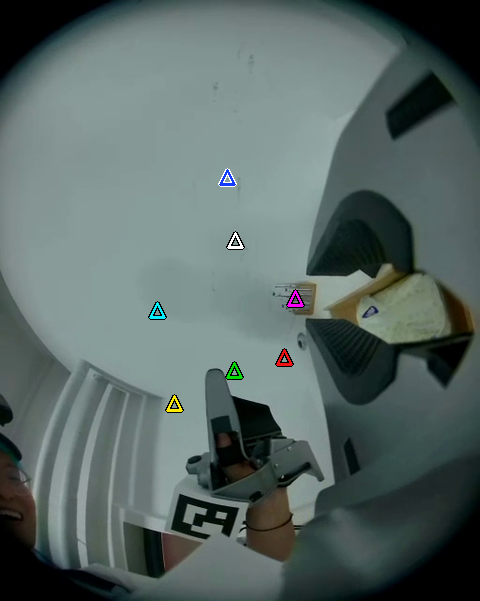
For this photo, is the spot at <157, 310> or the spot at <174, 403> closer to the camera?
spot at <157, 310>
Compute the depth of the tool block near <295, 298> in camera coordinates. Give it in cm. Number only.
42
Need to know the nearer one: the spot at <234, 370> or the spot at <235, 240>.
spot at <235, 240>
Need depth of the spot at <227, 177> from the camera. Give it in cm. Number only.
26
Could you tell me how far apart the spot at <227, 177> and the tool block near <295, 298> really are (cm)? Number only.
37
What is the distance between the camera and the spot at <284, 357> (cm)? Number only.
68
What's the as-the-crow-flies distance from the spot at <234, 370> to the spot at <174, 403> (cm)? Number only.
66
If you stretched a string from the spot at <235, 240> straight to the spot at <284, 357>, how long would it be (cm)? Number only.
61
